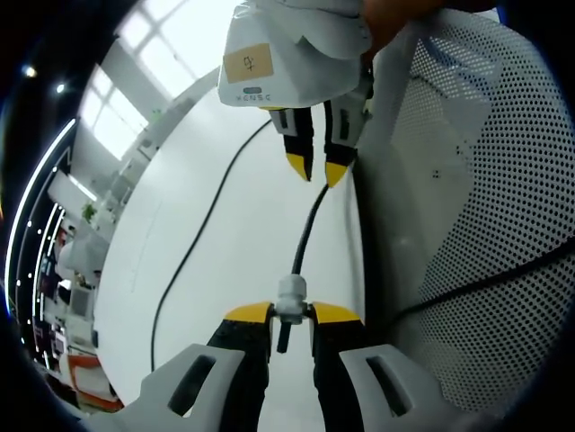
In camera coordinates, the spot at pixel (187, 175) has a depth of 515 millimeters.
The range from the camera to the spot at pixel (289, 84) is 58 millimeters.
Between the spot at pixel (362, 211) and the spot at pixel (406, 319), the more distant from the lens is the spot at pixel (362, 211).
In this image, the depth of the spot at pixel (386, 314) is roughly 163 millimeters.
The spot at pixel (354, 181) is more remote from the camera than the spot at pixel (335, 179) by 79 millimeters.
